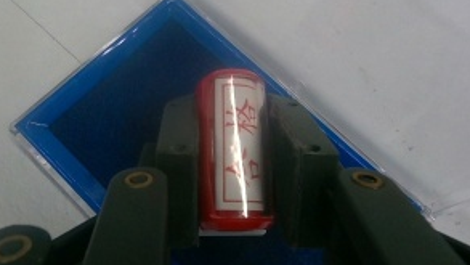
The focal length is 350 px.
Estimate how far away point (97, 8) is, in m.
0.161
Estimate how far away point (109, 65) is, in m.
0.137
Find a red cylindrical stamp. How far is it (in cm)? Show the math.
Location: (230, 92)
Endpoints: (228, 69), (237, 229)
Span in the image = √((237 − 228)² + (229 − 69)²) = 160 px
Physical span ≈ 4.5 cm
Depth = focal length × physical span ÷ span in the image = 350 × 4.5 ÷ 160 = 9.8 cm
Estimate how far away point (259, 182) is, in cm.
9.1
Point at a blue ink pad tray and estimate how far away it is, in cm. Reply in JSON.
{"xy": [85, 130], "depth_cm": 12.9}
